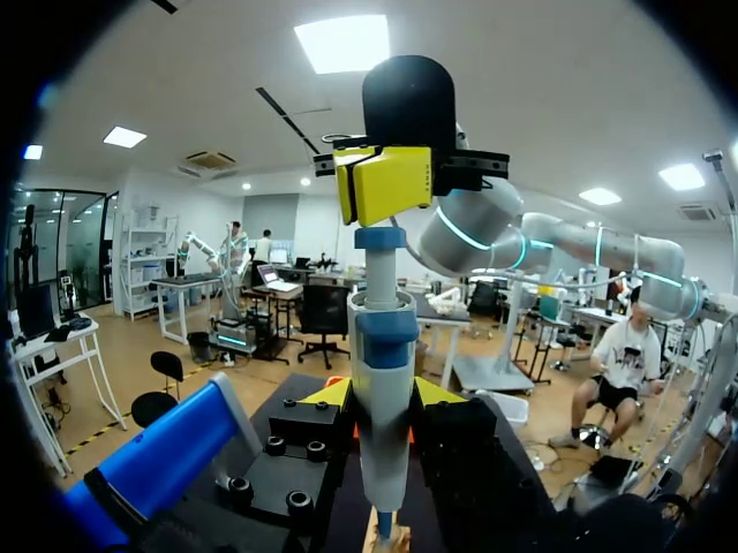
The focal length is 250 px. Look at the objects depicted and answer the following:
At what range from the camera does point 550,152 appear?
2023 millimetres

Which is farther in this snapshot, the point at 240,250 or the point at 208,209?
the point at 208,209

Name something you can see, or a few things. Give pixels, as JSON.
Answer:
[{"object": "pipette", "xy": [383, 345]}]

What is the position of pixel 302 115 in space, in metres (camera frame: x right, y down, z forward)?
(-0.819, -1.819, 2.021)

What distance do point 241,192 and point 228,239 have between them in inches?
132.16

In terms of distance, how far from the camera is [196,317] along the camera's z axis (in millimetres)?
3182

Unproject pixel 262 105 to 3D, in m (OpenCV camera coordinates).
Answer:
(-1.162, -1.800, 1.699)

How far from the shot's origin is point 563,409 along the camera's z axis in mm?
1621

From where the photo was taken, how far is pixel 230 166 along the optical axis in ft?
10.648

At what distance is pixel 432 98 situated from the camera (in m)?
0.131

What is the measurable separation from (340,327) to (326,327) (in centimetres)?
14.0

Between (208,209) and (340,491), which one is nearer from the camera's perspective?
(340,491)

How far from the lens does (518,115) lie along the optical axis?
1572 millimetres

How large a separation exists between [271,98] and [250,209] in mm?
4428

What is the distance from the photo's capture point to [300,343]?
2.903m

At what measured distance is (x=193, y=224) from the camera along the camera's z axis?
3.881 meters

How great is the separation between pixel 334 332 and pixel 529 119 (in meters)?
2.873

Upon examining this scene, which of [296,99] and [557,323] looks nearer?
[296,99]
